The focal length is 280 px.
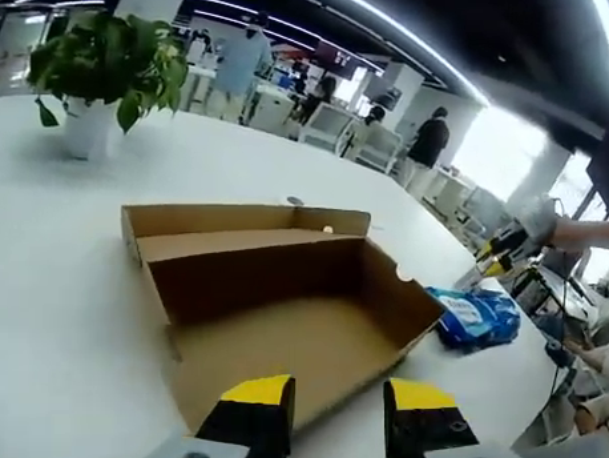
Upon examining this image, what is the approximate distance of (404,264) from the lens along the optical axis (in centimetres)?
56.9

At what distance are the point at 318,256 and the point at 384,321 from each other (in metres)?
0.13

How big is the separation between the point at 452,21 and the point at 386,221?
360.1cm

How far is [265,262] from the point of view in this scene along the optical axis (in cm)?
28.5

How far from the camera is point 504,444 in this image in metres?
0.23

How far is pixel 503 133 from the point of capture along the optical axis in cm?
367.6

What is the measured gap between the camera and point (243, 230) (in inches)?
16.24

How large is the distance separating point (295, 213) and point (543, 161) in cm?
463.0

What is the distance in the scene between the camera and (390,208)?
86.1 centimetres

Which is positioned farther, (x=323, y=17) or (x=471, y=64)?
(x=323, y=17)

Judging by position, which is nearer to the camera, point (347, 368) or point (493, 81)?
point (347, 368)

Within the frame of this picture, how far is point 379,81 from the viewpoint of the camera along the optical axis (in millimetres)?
3055

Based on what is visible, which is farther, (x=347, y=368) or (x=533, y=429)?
(x=533, y=429)

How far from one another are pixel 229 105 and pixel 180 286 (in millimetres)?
2680

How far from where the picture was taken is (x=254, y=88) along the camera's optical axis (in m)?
2.44

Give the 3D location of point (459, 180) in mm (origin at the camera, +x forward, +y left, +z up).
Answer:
(3792, -2346, 786)

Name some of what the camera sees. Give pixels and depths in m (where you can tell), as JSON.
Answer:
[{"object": "blue wipes pack", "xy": [476, 316], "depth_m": 0.414}, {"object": "brown cardboard shoe box", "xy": [287, 302], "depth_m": 0.340}, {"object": "potted green plant", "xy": [100, 76]}]

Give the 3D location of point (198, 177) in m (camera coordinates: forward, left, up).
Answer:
(0.532, 0.214, 0.104)
